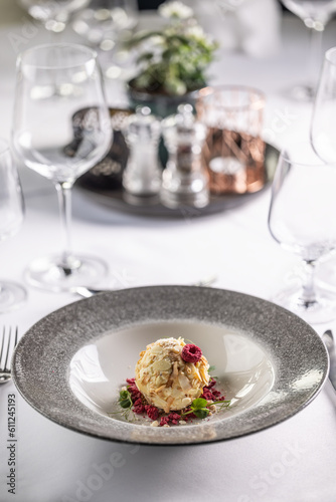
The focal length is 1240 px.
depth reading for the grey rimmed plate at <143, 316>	4 ft
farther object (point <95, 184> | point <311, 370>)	Point <95, 184>
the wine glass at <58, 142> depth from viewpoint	4 ft
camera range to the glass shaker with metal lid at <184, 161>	5 ft
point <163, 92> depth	5 ft
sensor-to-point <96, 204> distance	5 ft
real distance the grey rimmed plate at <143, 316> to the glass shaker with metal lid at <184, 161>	1 ft
